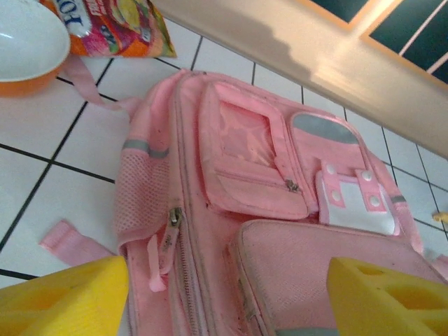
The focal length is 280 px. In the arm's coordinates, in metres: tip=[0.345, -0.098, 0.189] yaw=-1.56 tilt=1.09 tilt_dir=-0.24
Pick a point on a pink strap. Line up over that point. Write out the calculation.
Pink strap: pixel (75, 248)
Going straight down, the gripper lands at: (140, 310)
Error right in the image ≈ -0.057 m
Error up in the image ≈ 0.047 m
Image right, in the arm's axes = (cos(yaw), sin(yaw)) = (cos(-1.56), sin(-1.56)) = (0.011, -1.000)
Image up, in the arm's axes = (-sin(yaw), cos(yaw)) = (1.000, 0.011)
Move = error right * image right + error up * image up = -0.057 * (0.011, -1.000) + 0.047 * (1.000, 0.011) = (0.046, 0.058) m
Target = tip + move = (0.345, -0.098) + (0.046, 0.058) = (0.391, -0.040) m
Distance to move = sqrt(0.046^2 + 0.058^2) = 0.074 m
Lined up before moving (within 0.02 m)? 0.074 >= 0.02, so no
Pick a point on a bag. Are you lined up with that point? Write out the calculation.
Bag: pixel (243, 181)
Going straight down, the gripper lands at: (140, 310)
Error right in the image ≈ 0.064 m
Error up in the image ≈ 0.101 m
Image right, in the arm's axes = (cos(yaw), sin(yaw)) = (cos(-1.56), sin(-1.56)) = (0.011, -1.000)
Image up, in the arm's axes = (-sin(yaw), cos(yaw)) = (1.000, 0.011)
Move = error right * image right + error up * image up = 0.064 * (0.011, -1.000) + 0.101 * (1.000, 0.011) = (0.102, -0.063) m
Target = tip + move = (0.345, -0.098) + (0.102, -0.063) = (0.447, -0.161) m
Distance to move = sqrt(0.102^2 + (-0.063)^2) = 0.120 m
Lined up (within 0.02 m)? 0.120 >= 0.02, so no
